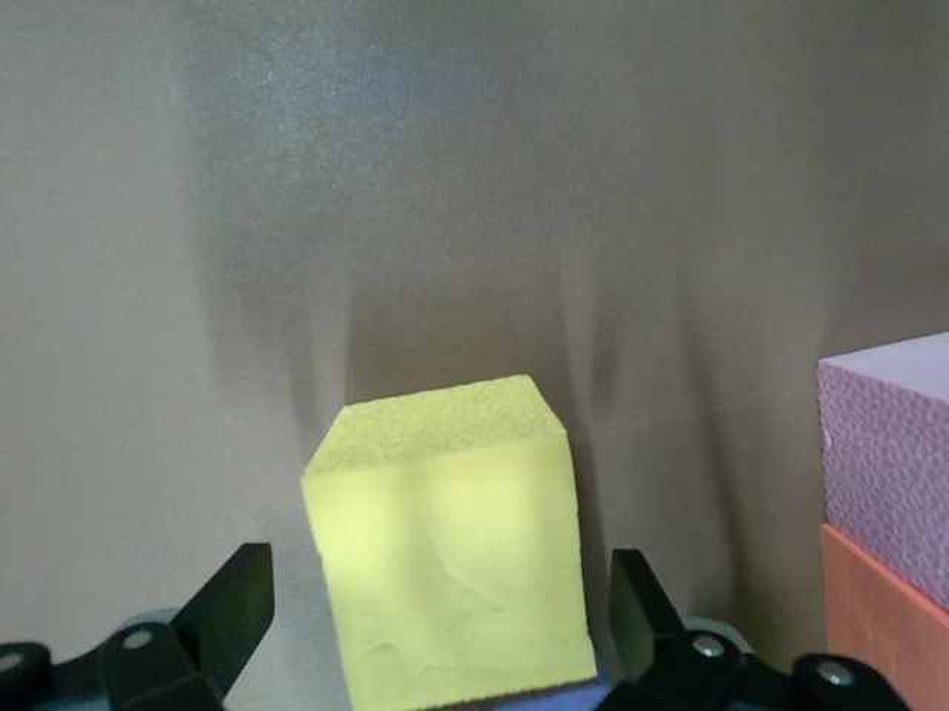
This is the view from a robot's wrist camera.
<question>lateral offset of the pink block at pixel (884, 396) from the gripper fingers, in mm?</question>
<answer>Centering the tool tip on the pink block at pixel (884, 396) calls for a sideways translation of 123 millimetres to the right.</answer>
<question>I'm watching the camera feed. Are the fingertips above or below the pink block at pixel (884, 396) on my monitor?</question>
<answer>In the picture, the fingertips are below the pink block at pixel (884, 396).</answer>
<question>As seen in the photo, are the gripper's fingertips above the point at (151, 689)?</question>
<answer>Yes.</answer>
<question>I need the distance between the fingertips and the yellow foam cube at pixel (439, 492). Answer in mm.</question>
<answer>The distance separating the yellow foam cube at pixel (439, 492) from the fingertips is 55 millimetres.</answer>
